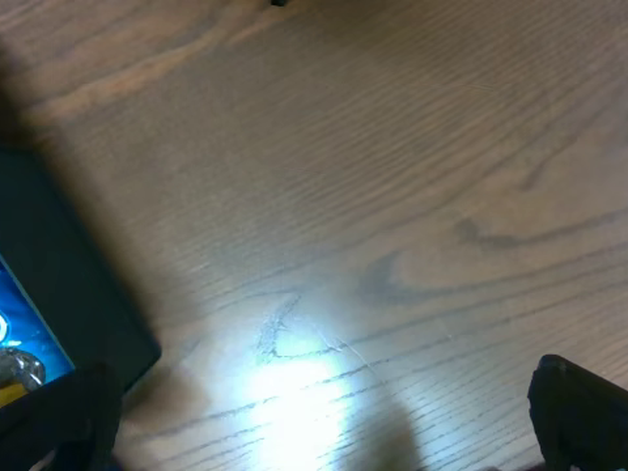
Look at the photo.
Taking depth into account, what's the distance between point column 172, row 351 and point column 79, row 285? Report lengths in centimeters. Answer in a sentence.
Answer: The 3D distance between point column 172, row 351 and point column 79, row 285 comes to 8.3 cm.
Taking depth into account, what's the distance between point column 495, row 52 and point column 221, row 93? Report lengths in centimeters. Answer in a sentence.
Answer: The 3D distance between point column 495, row 52 and point column 221, row 93 comes to 19.1 cm.
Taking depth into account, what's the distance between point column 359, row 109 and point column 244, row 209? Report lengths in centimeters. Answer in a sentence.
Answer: The 3D distance between point column 359, row 109 and point column 244, row 209 comes to 10.8 cm.
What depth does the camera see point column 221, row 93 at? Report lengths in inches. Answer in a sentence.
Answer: The camera sees point column 221, row 93 at a depth of 11.7 in.
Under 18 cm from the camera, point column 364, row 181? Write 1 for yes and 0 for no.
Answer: 0
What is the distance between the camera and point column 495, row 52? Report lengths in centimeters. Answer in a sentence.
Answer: Measured from the camera, point column 495, row 52 is 28.6 cm away.
